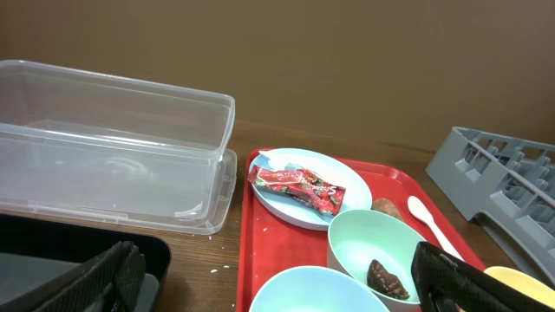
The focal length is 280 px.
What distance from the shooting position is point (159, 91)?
409 mm

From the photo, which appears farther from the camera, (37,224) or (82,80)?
(82,80)

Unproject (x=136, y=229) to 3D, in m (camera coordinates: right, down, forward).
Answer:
(-0.154, 0.079, 0.305)

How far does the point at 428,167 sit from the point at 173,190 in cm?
49.7

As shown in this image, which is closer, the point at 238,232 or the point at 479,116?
the point at 238,232

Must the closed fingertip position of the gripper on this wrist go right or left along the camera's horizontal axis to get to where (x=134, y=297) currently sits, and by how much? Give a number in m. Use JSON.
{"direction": "left", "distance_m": 0.046}

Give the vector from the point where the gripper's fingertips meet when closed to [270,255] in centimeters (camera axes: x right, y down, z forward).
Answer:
(-0.7, 7.4, 21.4)

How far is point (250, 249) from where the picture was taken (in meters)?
0.310

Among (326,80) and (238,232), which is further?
(326,80)

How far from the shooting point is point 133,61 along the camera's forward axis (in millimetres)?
540

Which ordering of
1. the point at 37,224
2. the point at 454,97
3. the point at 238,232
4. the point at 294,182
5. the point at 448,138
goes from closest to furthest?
1. the point at 37,224
2. the point at 238,232
3. the point at 294,182
4. the point at 448,138
5. the point at 454,97

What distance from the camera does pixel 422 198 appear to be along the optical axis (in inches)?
18.00

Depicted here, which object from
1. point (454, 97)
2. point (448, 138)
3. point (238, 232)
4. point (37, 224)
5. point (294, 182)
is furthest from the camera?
point (454, 97)

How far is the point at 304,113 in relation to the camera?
61.2 cm

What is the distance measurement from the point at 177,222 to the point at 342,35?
0.442 m

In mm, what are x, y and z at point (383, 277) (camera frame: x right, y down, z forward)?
(107, 122, 283)

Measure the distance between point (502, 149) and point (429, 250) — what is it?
0.629 meters

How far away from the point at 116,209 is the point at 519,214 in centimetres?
51.3

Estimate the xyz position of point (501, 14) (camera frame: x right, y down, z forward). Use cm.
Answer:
(42.4, -27.0, 52.7)

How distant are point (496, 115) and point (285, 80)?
493 millimetres

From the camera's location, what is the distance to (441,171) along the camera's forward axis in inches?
20.95

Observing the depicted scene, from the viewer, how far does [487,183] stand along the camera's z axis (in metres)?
0.428

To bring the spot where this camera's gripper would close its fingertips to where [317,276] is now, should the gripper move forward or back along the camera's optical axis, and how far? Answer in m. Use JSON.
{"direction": "forward", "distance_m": 0.133}

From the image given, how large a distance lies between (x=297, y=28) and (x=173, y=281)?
0.463 meters

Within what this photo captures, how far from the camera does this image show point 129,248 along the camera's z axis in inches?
3.47

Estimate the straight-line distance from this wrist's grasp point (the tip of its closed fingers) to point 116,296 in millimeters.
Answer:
49

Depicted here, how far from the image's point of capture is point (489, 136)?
55.0cm
